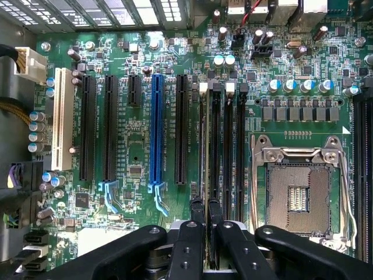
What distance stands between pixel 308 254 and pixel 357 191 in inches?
5.40

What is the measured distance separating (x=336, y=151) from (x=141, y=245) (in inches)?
6.72

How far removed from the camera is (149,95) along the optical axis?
19.8 centimetres

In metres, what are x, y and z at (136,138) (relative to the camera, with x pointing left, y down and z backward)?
(0.043, -0.004, -0.198)

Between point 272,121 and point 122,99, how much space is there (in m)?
0.129

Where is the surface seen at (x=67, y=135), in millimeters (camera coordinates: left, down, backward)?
(101, -6, -193)

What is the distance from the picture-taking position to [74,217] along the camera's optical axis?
0.655 ft

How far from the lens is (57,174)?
7.87 inches

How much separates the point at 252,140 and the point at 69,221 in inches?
6.81

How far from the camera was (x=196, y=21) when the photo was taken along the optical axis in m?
0.197

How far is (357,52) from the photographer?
0.186 metres

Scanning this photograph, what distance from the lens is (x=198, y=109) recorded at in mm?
194

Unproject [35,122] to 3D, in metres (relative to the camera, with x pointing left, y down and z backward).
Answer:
(0.131, -0.018, -0.198)

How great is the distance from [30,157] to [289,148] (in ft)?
0.739

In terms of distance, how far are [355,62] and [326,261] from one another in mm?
178

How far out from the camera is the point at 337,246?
17.9 cm

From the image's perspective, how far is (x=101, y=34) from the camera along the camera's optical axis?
0.203 metres

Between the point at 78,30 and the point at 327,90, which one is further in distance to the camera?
the point at 78,30

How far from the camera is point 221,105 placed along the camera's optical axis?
190 mm
